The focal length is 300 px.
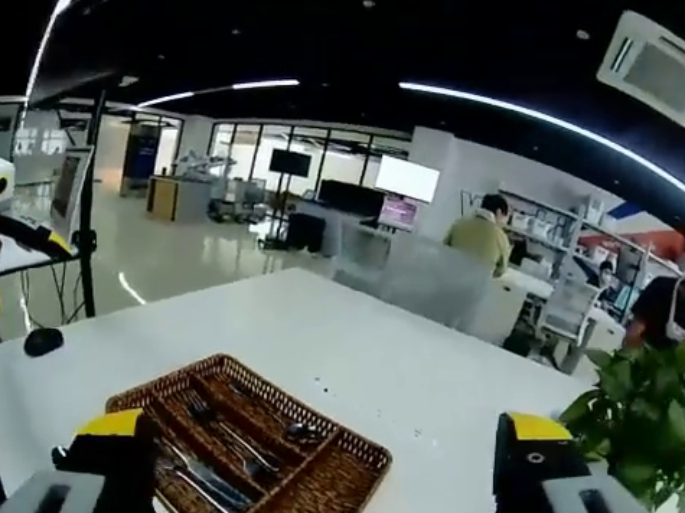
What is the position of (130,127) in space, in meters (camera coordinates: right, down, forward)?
(-4.483, -2.934, 4.998)

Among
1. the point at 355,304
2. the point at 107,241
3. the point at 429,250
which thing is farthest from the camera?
the point at 107,241

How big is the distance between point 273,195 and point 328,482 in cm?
601.6

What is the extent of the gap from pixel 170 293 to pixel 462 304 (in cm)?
248.5

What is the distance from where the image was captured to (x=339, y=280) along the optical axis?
214.8cm

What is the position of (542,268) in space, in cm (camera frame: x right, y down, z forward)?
(307.0, 12.0, 393.6)

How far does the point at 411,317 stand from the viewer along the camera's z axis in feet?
3.420

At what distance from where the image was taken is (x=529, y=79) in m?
2.384

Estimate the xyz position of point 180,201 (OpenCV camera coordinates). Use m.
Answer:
(-2.705, -0.992, 4.595)

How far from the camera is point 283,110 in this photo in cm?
583.6

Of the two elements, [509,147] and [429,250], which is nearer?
[429,250]

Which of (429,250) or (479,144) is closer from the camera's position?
(429,250)

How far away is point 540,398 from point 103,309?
9.204ft

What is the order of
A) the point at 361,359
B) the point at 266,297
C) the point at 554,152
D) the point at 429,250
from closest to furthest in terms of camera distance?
the point at 361,359 → the point at 266,297 → the point at 429,250 → the point at 554,152

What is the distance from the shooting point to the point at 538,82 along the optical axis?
2348 mm

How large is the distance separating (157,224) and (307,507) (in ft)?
17.160

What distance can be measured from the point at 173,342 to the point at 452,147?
5578mm

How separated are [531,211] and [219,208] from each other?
565.0cm

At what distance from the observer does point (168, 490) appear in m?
0.242

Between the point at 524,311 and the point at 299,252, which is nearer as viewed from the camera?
the point at 524,311

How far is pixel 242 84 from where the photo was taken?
14.321 feet

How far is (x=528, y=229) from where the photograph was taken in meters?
4.331

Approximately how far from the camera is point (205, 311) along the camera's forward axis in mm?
720
